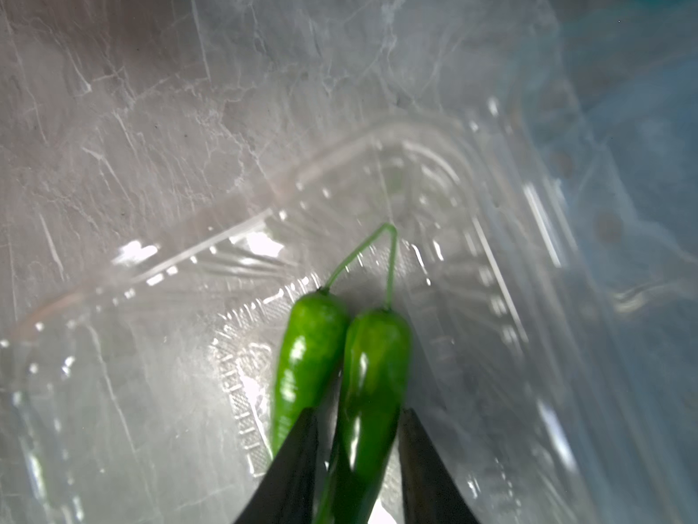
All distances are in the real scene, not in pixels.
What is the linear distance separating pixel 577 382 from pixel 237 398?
0.13 metres

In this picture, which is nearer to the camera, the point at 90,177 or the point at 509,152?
the point at 509,152

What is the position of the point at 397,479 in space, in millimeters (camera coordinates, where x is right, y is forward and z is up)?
(19, 116, -78)

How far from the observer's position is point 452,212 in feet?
0.36

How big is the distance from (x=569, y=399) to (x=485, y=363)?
29 millimetres

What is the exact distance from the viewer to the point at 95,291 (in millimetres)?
151

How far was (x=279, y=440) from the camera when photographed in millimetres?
110

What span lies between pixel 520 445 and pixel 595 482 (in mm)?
25

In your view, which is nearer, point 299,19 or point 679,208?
point 679,208

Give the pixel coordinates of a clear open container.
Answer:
[170,363]

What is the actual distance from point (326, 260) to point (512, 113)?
87 mm

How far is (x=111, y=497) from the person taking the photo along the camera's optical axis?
148mm

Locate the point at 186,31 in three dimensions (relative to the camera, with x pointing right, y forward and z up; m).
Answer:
(-0.076, 0.140, 0.101)

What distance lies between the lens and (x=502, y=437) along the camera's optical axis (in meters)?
0.11

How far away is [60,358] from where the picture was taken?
15.6cm

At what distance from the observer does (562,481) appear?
0.336 feet

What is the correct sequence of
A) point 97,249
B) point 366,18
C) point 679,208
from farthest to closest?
point 97,249, point 366,18, point 679,208

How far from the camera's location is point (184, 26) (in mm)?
140
